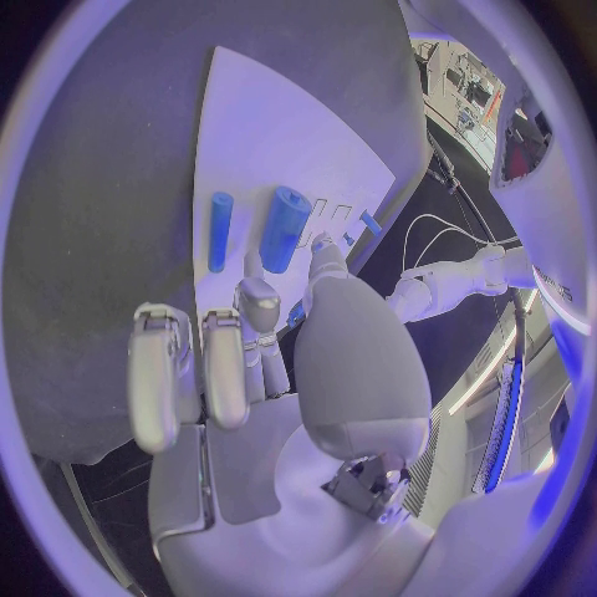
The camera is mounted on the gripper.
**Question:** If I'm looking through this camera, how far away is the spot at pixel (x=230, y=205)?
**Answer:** roughly 9.5 cm

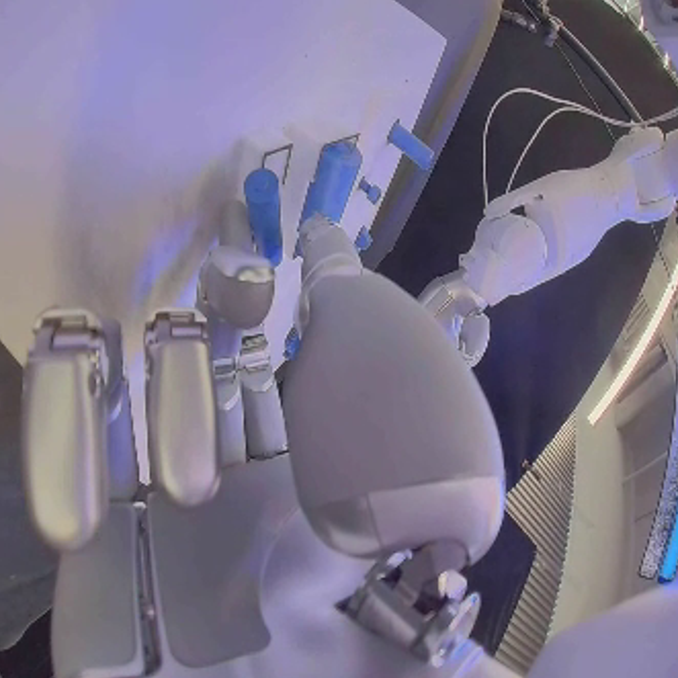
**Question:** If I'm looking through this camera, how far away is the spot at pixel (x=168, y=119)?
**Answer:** roughly 6.4 cm

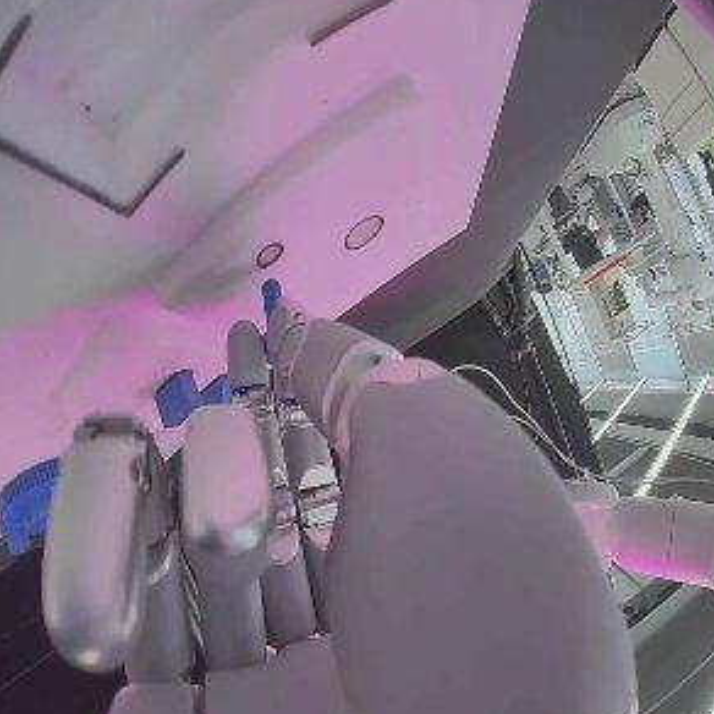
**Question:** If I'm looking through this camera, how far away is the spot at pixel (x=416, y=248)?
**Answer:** roughly 23.5 cm

